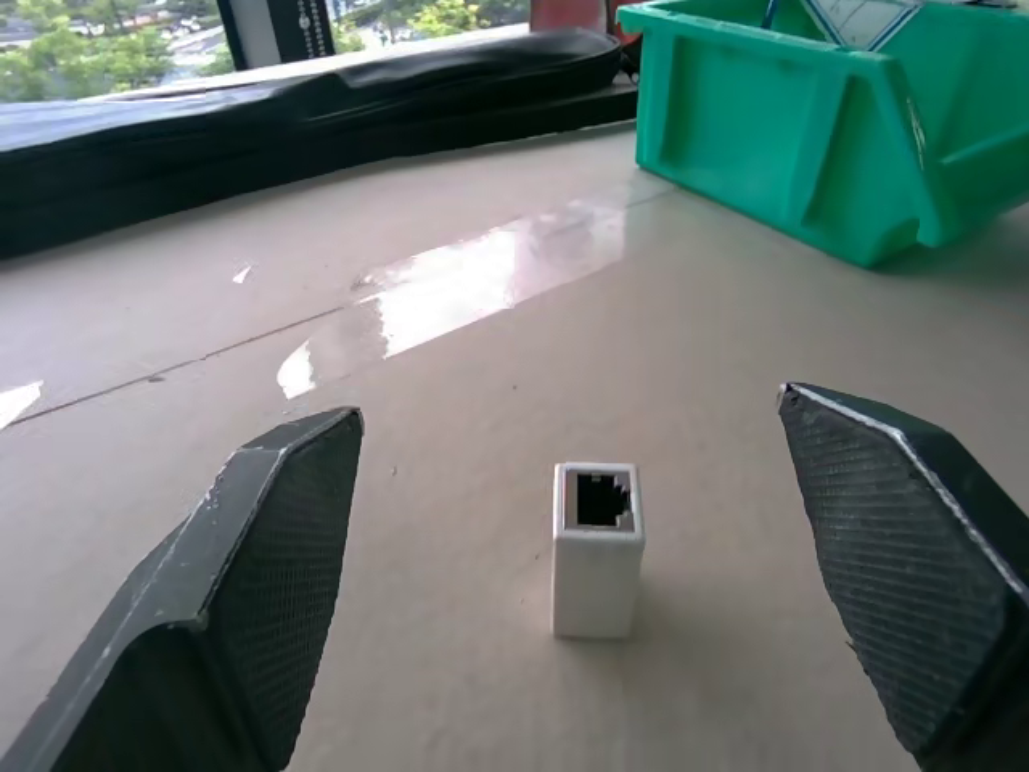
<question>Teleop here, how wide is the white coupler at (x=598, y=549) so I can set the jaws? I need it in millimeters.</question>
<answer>17 mm</answer>
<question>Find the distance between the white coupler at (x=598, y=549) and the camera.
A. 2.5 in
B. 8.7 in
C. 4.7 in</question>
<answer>C</answer>
